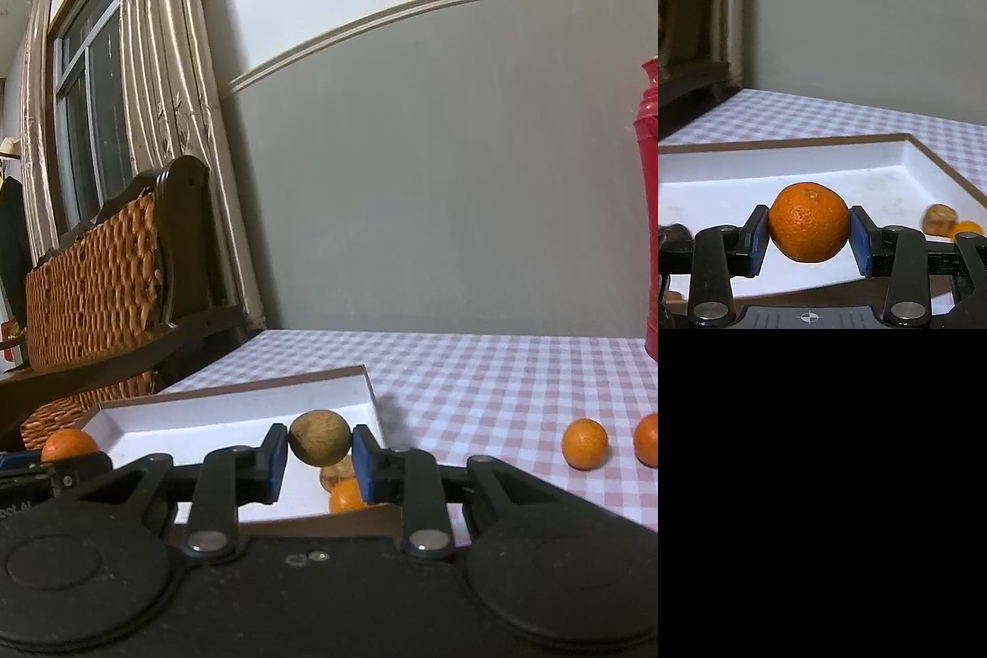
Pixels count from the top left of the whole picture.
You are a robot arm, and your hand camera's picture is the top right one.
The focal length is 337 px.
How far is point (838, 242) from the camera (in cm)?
13.3
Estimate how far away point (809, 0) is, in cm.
66.6
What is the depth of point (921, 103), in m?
0.65
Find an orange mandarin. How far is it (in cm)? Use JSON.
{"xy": [809, 222], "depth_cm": 13.1}
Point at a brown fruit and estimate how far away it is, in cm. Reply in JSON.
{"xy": [939, 219], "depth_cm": 28.7}
